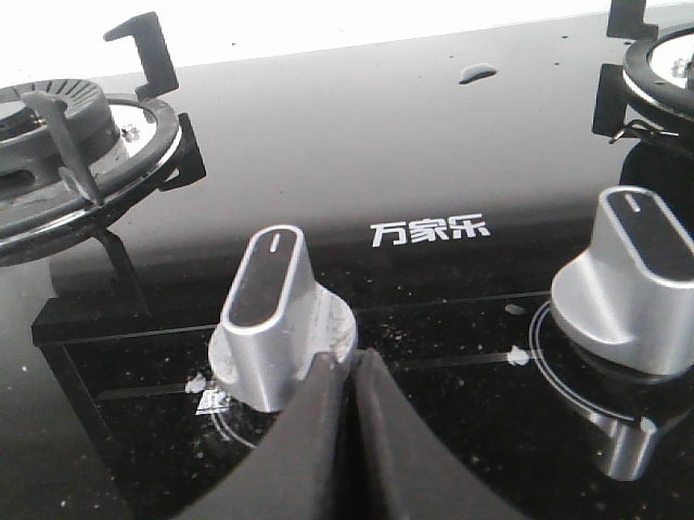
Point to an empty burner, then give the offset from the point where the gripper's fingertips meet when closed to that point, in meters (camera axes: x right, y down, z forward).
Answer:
[65,142], offset (-0.130, -0.077, 0.132)

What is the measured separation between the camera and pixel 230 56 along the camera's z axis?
1.714ft

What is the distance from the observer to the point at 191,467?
5.81 inches

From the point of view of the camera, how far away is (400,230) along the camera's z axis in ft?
0.749

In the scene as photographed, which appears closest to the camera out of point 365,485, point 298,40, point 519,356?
point 365,485

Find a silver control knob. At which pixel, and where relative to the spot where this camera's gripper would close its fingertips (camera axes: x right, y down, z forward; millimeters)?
[277,314], offset (-17, -14, 14)

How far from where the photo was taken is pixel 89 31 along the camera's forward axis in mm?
522

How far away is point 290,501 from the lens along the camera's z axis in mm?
63

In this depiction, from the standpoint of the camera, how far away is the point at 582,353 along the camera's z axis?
159 millimetres

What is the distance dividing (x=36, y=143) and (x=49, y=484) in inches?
7.15

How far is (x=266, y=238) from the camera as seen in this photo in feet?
0.513

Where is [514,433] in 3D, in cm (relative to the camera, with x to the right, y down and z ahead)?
(4.5, 5.2, 14.4)

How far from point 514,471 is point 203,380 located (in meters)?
0.097

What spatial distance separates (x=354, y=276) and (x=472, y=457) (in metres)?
0.084

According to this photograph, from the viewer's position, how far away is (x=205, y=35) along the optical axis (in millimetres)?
525

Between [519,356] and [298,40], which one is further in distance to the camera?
[298,40]

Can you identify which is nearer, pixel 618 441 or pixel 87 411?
pixel 618 441

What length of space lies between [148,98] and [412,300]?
0.266 meters

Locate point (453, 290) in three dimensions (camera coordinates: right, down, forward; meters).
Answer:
(0.038, 0.019, 0.193)
